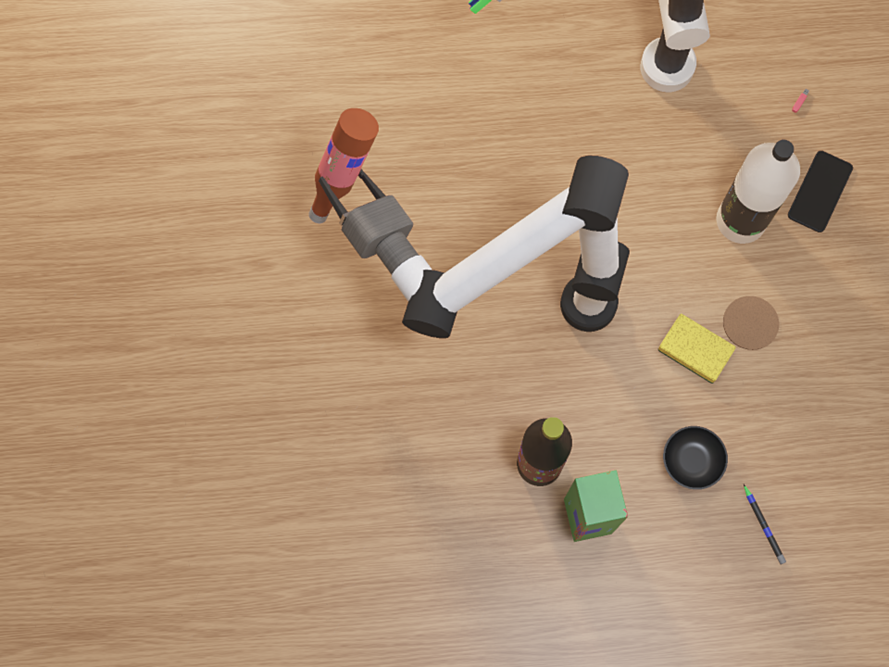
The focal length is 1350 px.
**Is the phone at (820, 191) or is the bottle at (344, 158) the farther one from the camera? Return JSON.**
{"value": "phone"}

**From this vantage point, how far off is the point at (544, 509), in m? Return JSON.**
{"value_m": 2.23}

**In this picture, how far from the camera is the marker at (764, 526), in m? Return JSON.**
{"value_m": 2.21}

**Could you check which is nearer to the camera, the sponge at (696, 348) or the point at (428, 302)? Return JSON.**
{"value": "point at (428, 302)"}

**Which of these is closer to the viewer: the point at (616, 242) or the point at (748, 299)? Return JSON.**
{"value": "point at (616, 242)"}

